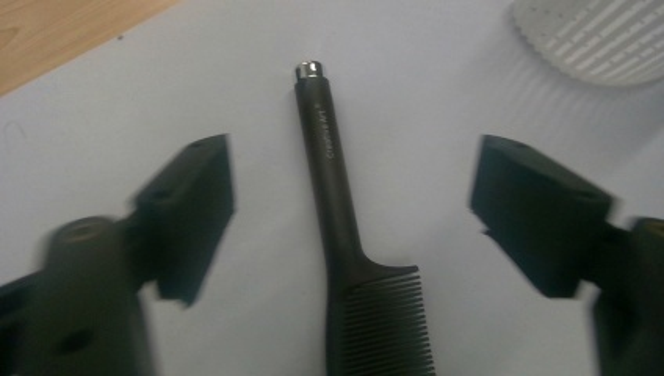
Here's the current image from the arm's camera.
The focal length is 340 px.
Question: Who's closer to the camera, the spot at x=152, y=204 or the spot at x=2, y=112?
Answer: the spot at x=152, y=204

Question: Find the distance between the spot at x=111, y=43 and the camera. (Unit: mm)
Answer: 196 mm

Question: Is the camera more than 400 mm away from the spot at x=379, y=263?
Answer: nope

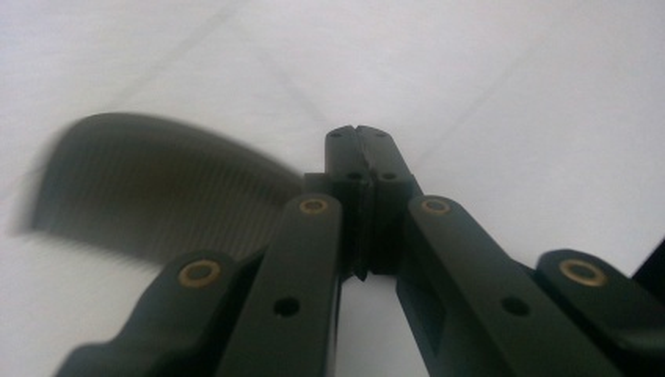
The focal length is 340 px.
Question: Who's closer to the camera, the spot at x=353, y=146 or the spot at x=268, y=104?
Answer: the spot at x=353, y=146

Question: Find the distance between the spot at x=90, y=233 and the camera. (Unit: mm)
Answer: 119 mm

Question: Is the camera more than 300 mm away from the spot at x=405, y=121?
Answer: nope

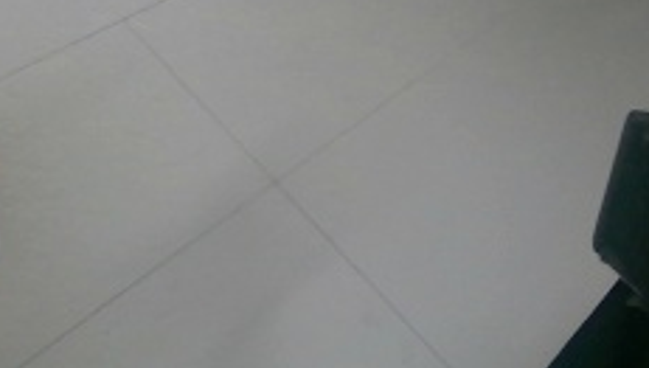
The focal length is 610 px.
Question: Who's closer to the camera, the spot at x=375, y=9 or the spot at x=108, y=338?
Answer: the spot at x=108, y=338

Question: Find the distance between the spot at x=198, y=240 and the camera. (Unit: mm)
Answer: 201 mm

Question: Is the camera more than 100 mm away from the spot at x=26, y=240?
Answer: yep

